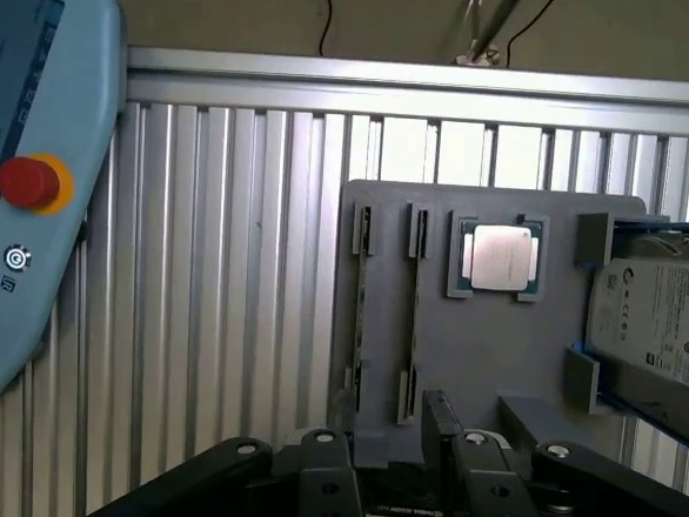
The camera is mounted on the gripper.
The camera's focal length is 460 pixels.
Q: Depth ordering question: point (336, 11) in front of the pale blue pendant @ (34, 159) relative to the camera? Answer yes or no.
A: no
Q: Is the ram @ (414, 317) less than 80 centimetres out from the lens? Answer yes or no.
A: yes
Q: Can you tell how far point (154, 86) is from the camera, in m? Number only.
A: 0.320
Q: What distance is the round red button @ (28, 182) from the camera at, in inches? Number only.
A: 10.4
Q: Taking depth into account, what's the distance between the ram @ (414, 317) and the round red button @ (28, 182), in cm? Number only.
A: 24.6
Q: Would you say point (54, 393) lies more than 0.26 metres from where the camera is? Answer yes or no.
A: yes
